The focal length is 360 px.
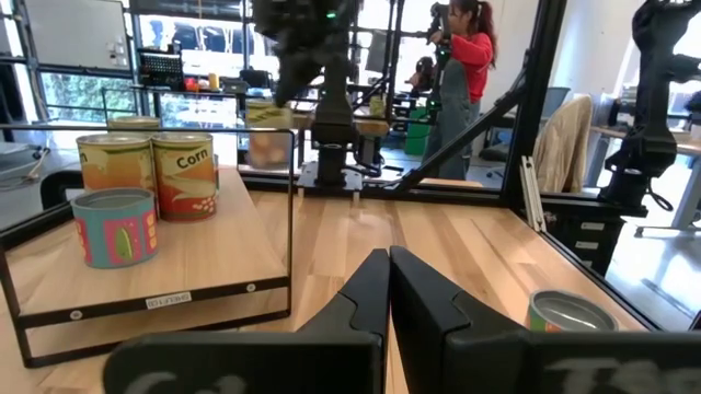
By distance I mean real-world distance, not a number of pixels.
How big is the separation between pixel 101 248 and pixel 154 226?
1.89 inches

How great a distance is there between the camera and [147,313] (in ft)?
1.049

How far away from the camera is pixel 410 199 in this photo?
2.281 feet

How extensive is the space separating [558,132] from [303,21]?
1898 millimetres

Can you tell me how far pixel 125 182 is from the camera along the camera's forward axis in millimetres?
371

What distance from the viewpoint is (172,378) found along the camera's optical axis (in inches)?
1.45

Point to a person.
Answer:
(470,66)

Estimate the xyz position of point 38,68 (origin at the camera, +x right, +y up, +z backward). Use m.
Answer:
(-3.220, 1.350, -3.592)

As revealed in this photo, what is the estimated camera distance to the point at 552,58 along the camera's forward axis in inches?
24.31

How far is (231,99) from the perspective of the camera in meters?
3.626

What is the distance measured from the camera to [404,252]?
0.337ft

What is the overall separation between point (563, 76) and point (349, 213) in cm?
382.0

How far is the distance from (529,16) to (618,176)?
3.483 m

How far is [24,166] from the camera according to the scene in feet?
10.037

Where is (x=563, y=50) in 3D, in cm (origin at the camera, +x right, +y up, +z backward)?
(207.7, 148.4, -348.5)

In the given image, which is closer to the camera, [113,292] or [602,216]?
[113,292]

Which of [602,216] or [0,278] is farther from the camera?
[602,216]

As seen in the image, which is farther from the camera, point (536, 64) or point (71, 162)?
point (71, 162)
